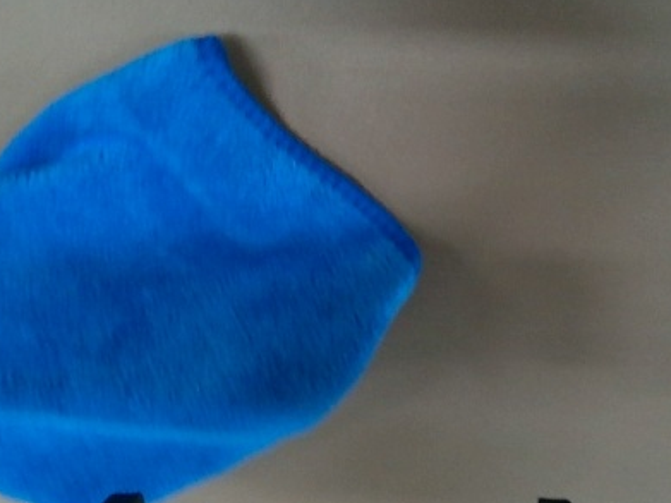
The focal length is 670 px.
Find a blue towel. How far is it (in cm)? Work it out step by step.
Position in the image: (131, 321)
Edges: (14, 140), (183, 487)
Size in the image = √((183 - 14)² + (487 - 140)²) = 386 px
Actual size ≈ 13.3 cm
Distance = focal length · actual size / size in the image = 670 · 13.3 / 386 = 23.1 cm
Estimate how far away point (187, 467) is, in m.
0.239
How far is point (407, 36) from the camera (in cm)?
17.2
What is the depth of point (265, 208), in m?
0.196
